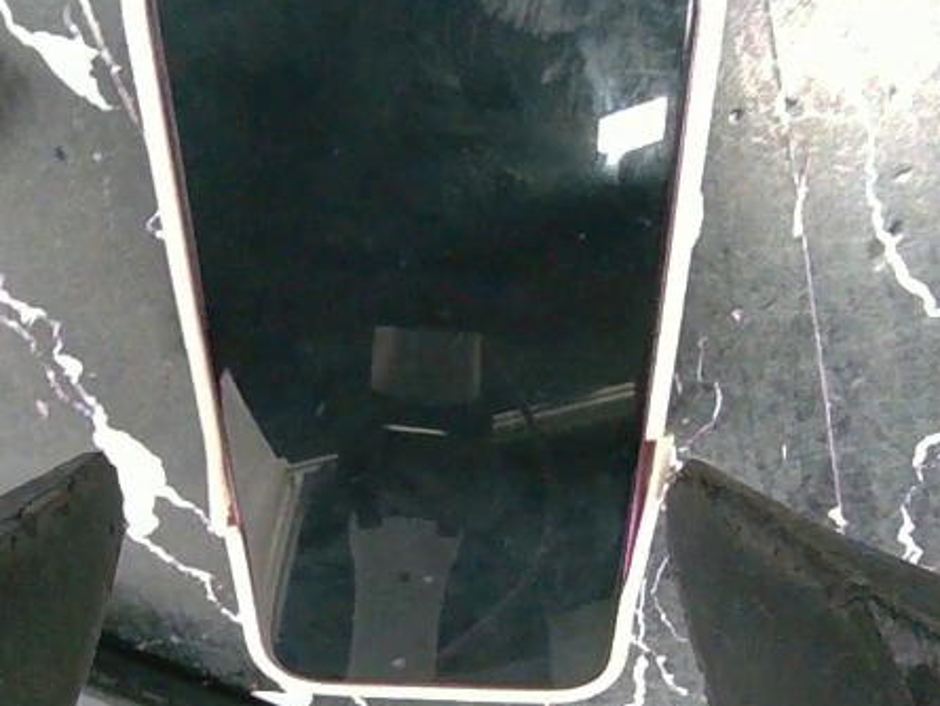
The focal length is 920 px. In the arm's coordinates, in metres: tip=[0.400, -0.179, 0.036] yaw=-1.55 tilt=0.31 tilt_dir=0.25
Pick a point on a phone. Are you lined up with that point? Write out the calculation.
Phone: at (425, 36)
Where the gripper would land: (395, 437)
Offset right in the image ≈ 0.004 m
Offset up in the image ≈ 0.067 m
Image right, in the arm's axes = (cos(yaw), sin(yaw)) = (cos(-1.55), sin(-1.55)) = (0.021, -1.000)
Image up, in the arm's axes = (-sin(yaw), cos(yaw)) = (1.000, 0.021)
Move = offset right × image right + offset up × image up = 0.004 × (0.021, -1.000) + 0.067 × (1.000, 0.021) = (0.067, -0.003) m
Target = tip + move = (0.400, -0.179) + (0.067, -0.003) = (0.467, -0.182) m
Distance to move = √(0.067² + (-0.003)²) = 0.067 m
Lined up (within 0.02 m)? 0.067 ≥ 0.02, so no
